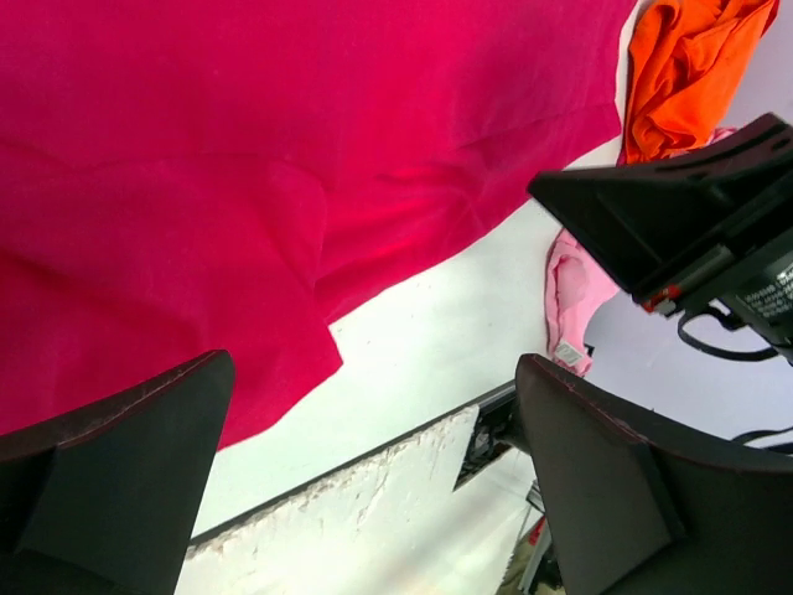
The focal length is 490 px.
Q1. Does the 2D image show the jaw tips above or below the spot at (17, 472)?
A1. Above

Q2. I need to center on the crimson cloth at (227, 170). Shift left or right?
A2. Left

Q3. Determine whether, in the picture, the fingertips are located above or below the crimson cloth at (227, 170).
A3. Below

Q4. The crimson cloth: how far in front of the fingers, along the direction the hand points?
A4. Approx. 9.3 centimeters

